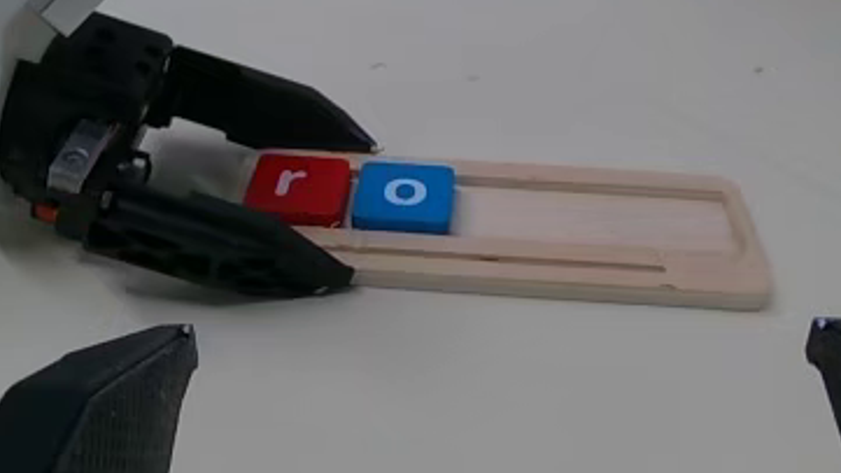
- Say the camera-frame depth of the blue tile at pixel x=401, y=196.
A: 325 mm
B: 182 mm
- A
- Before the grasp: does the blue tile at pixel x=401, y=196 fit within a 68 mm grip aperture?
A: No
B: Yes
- B
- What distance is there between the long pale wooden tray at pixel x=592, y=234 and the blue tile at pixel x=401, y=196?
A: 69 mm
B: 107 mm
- A
